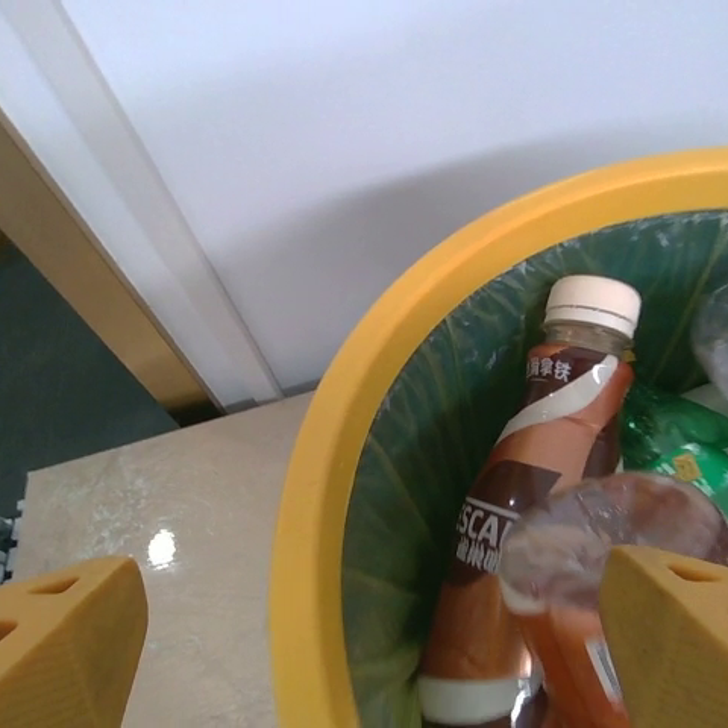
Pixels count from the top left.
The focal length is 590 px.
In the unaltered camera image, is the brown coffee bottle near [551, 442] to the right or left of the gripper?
right
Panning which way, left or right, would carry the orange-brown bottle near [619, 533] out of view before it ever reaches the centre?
left
